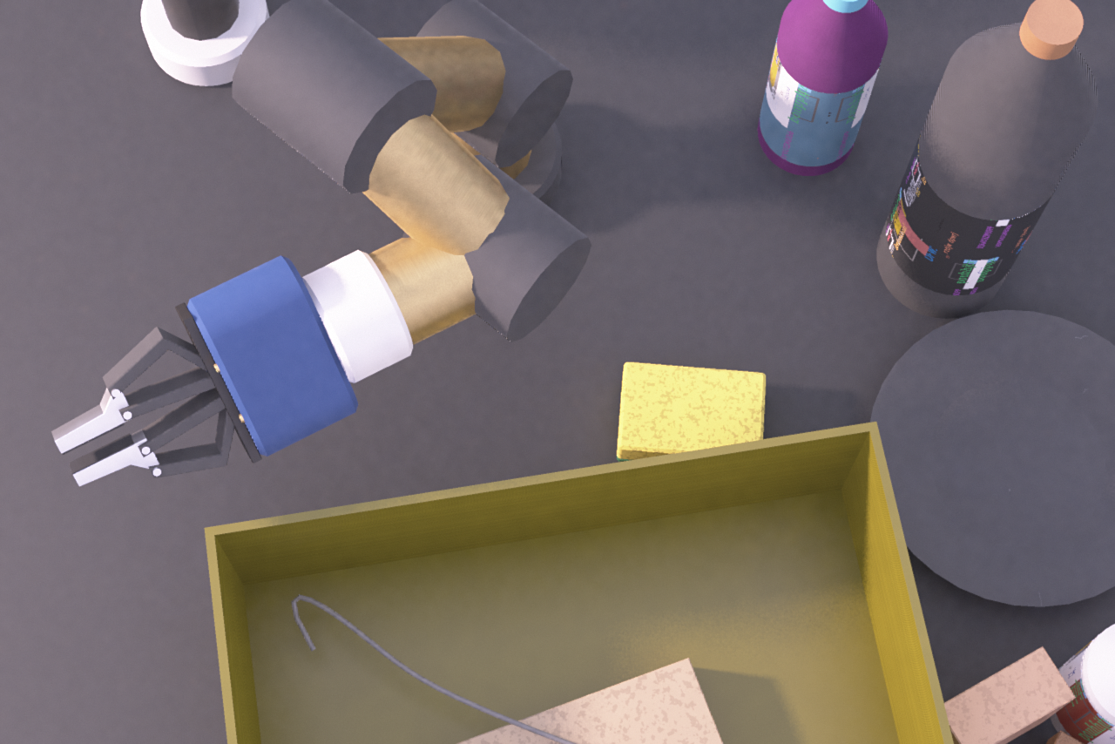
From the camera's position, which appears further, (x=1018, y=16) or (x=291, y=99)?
(x=1018, y=16)

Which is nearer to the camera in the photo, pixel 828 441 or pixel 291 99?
pixel 291 99

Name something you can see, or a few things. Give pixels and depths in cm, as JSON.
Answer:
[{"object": "box", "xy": [1009, 701], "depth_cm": 112.7}, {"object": "bottle", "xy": [988, 161], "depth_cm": 109.1}]

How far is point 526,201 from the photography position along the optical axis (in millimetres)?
1098

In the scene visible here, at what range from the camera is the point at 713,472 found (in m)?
1.169

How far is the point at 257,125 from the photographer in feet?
4.416

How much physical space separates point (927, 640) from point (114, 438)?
1.768 ft

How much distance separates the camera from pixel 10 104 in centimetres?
135.0

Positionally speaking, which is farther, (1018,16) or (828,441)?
(1018,16)

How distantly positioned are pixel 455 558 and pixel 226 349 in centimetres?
25.0

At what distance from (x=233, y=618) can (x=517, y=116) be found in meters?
0.349

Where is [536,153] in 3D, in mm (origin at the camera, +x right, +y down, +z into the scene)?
(-14, -147, 1301)

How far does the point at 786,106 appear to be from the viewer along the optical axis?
4.146 ft

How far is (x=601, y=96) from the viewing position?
53.40 inches

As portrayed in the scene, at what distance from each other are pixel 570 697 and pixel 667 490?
144mm

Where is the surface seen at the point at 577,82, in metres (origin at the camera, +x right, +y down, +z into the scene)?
(0.014, -0.204, 1.360)

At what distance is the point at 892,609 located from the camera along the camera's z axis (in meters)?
1.157

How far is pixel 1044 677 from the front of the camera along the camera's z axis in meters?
1.132
